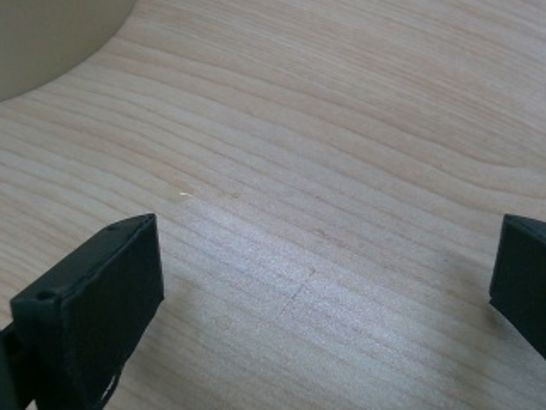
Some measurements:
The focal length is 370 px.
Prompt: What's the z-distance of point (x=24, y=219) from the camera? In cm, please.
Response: 11.9 cm.

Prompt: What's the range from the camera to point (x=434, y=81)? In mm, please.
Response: 136 mm.

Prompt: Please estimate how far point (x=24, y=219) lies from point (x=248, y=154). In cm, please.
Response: 7.3 cm.

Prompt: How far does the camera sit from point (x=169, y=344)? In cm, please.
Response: 10.1 cm.

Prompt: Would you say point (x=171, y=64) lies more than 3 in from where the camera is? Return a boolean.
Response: True

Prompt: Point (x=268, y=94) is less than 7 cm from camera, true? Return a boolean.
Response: False

